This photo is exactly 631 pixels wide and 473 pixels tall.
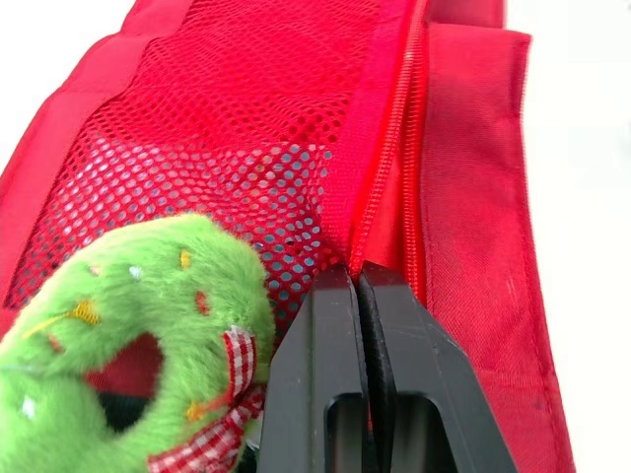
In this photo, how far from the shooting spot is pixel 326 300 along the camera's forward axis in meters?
0.07

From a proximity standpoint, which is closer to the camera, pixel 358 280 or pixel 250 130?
pixel 358 280

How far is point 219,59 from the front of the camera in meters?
0.16

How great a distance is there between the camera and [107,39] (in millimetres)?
183

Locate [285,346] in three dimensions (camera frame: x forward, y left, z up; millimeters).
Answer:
(64, 5, -18)

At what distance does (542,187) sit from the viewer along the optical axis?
0.403ft

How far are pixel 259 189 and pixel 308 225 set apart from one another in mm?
24

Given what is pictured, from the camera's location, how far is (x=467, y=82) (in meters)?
0.14

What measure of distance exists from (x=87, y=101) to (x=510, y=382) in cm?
18.8

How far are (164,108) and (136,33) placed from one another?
57 millimetres

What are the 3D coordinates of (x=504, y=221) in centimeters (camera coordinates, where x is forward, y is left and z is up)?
(12.4, -6.1, 0.5)

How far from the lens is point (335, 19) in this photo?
153mm

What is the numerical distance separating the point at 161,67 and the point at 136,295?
12.6 cm

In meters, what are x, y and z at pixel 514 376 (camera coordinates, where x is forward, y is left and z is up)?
(0.102, -0.053, -0.038)

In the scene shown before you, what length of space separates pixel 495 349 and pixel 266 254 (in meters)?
0.07

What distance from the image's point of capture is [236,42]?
6.55 inches

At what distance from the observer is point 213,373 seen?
81 mm

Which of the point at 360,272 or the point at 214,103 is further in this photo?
the point at 214,103

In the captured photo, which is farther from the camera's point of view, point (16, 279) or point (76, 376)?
point (16, 279)

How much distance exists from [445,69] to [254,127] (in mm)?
75

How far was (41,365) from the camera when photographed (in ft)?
0.25
